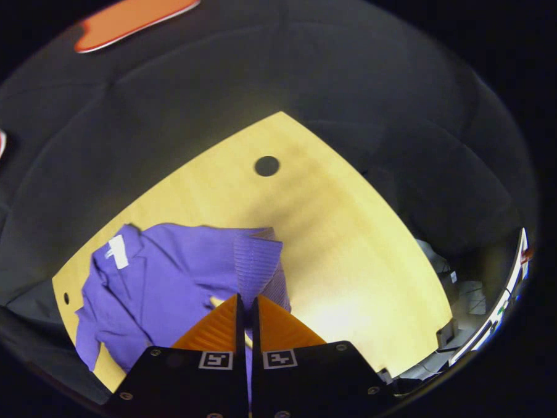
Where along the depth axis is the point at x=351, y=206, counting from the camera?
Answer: 36.0 centimetres.
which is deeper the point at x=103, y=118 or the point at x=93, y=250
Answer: The point at x=93, y=250.
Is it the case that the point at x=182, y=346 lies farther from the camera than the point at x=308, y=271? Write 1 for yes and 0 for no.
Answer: 0
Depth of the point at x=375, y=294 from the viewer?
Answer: 28.8 centimetres.
